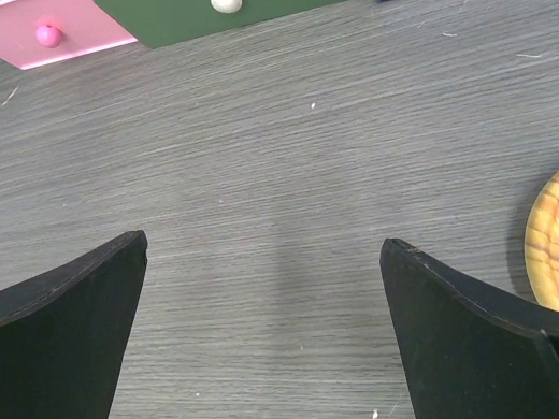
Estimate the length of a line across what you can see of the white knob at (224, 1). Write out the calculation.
Actual size ≈ 2.1 cm
Opposite edges: (211, 1), (242, 1)
Apparent size = 242 - 211 = 31 px
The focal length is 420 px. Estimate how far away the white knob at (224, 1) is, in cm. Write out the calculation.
Distance = focal length · actual size / apparent size = 420 · 2.1 / 31 = 28.5 cm
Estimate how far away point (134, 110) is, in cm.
34.3
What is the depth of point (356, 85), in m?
0.28
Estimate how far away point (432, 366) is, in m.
0.10
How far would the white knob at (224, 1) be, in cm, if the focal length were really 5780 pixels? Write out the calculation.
Distance = focal length · actual size / apparent size = 5780 · 2.1 / 31 = 391.5 cm
